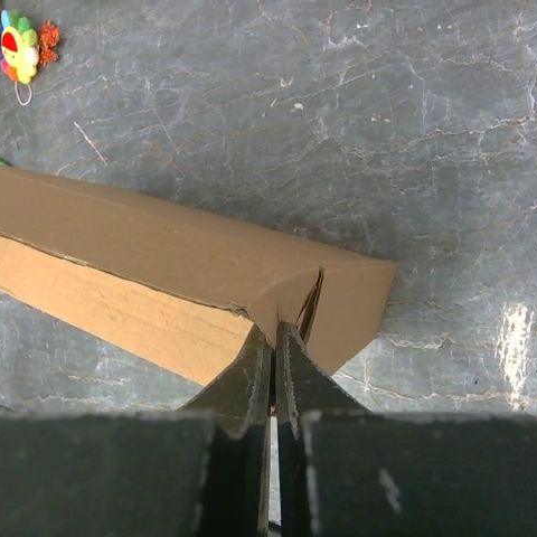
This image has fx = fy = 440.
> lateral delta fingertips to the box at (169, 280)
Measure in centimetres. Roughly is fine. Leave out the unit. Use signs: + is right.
-4
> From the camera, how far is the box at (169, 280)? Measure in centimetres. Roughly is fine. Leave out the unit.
16
